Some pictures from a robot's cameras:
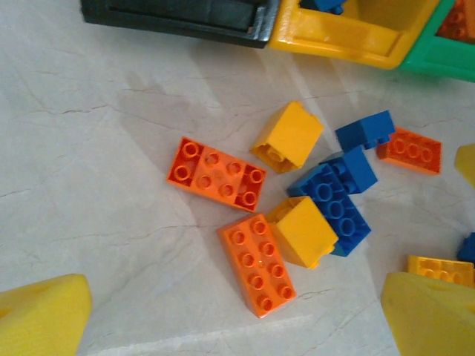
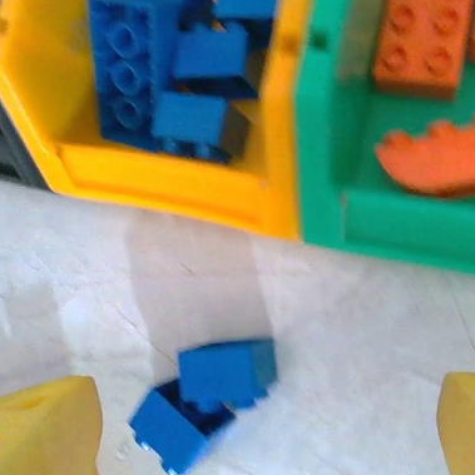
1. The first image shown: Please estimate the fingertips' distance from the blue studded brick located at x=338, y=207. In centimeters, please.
14.9 cm
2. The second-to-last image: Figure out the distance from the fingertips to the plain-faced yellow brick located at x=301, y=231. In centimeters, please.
11.1 cm
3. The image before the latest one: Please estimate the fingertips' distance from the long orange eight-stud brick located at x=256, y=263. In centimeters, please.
10.6 cm
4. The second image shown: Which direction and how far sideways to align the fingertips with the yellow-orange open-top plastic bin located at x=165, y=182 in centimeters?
Left 3.9 cm
